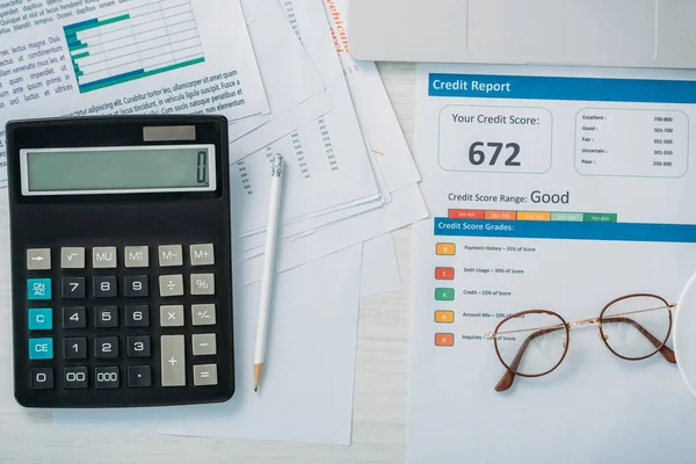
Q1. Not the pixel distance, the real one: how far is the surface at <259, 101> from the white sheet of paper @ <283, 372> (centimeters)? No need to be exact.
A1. Best guess: 20 centimeters.

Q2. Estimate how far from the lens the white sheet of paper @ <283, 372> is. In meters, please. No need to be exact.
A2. It's about 0.74 meters away.

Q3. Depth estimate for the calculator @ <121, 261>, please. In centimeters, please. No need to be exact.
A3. I'd estimate 72 centimeters.

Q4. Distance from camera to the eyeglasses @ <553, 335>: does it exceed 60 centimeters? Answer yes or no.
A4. yes

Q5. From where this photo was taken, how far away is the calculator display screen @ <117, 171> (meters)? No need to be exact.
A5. Looks like 0.72 meters.

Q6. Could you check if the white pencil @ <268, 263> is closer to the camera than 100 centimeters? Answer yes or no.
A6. yes

